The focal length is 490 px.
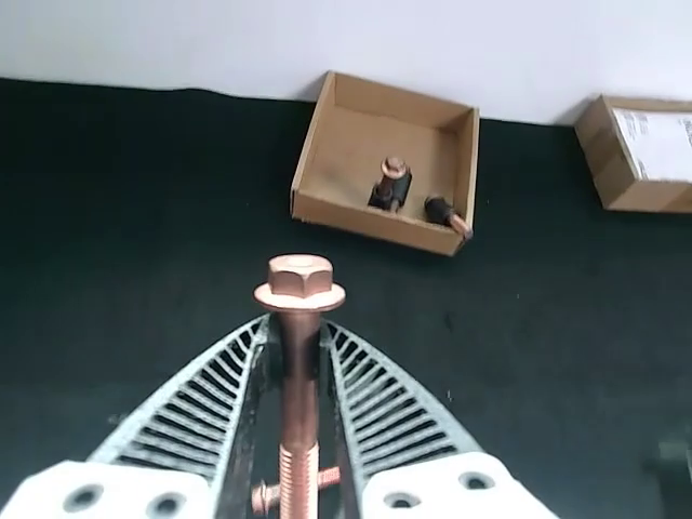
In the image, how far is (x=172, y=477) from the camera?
77mm

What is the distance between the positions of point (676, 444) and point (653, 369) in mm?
64

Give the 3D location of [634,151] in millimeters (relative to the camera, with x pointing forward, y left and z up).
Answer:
(526, -311, 120)

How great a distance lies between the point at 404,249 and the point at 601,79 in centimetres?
32.7

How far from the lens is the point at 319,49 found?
1.782ft

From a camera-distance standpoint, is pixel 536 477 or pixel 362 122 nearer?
pixel 536 477

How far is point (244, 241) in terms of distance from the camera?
47.7 centimetres

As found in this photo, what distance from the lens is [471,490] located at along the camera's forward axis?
0.248 ft

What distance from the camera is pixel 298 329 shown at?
121mm

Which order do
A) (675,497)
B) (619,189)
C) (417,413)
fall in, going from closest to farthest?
(417,413)
(675,497)
(619,189)

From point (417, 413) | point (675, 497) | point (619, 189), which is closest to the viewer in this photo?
point (417, 413)

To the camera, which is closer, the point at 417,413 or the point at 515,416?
the point at 417,413

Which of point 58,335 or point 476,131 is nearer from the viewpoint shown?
point 58,335

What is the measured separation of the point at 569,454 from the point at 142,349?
0.345m

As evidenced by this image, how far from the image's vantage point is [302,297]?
0.120m

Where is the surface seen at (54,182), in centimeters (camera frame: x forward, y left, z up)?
(51.2, 30.3, 8.5)

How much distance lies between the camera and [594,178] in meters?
0.568

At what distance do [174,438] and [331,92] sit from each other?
537 millimetres

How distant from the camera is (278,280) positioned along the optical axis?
12.2cm

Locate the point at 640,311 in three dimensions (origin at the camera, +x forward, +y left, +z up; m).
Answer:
(0.452, -0.273, -0.045)

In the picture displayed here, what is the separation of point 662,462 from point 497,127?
1.337ft

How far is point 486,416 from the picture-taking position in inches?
15.05

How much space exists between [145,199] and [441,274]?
31.0 cm
